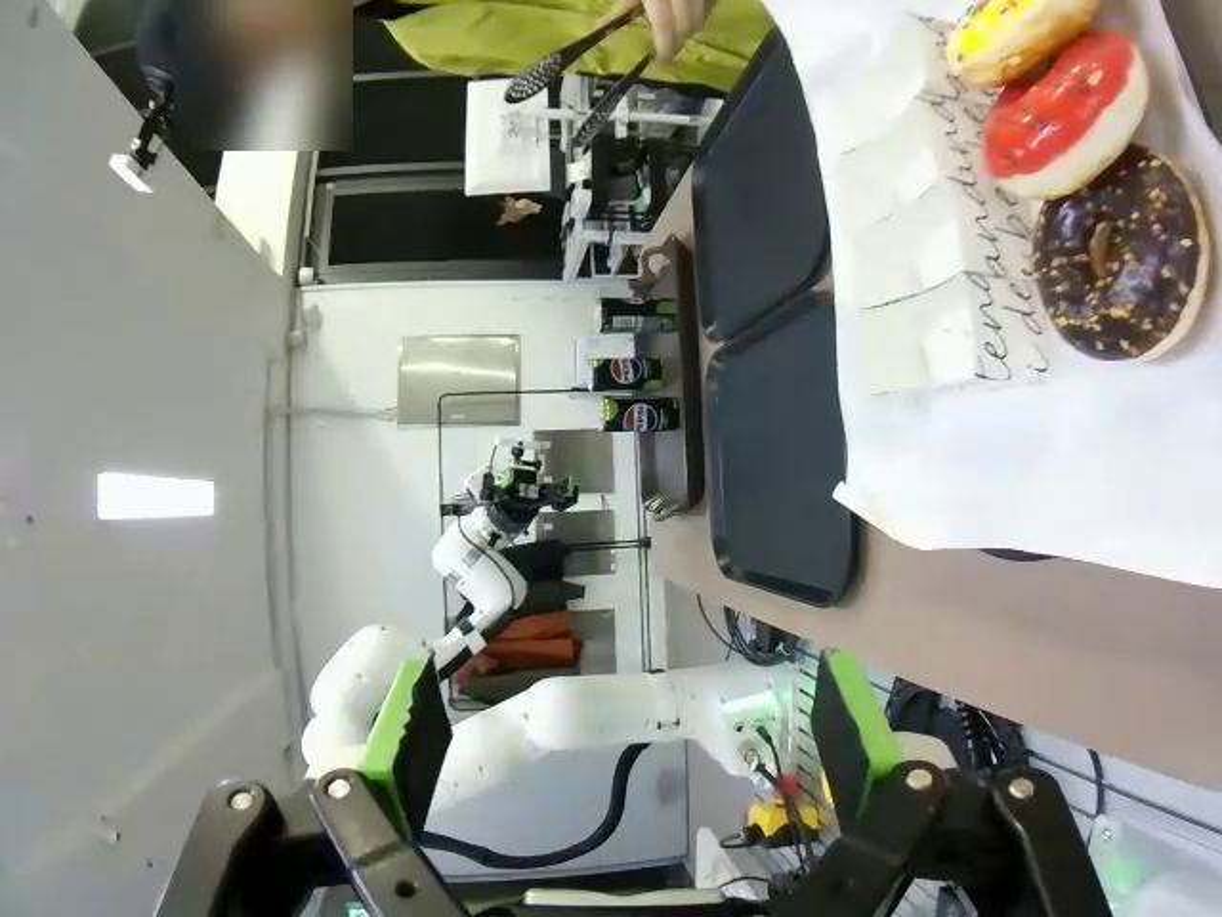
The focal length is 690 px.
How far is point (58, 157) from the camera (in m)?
1.919
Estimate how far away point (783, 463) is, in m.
0.643
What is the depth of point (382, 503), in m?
4.760
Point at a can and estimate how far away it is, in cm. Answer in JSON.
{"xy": [634, 373], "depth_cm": 104.7}
